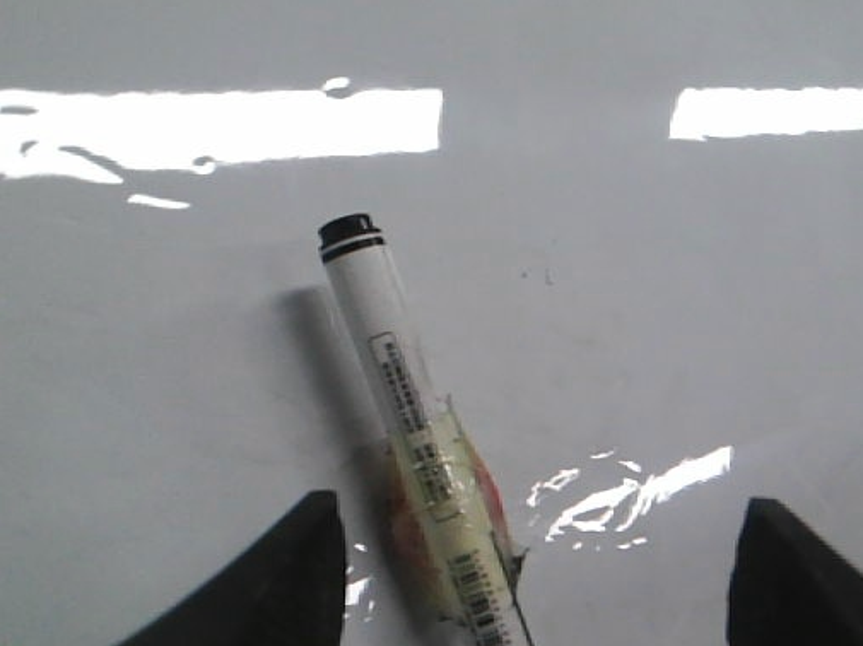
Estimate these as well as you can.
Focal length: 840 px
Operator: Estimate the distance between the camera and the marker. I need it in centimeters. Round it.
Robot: Approx. 19 cm
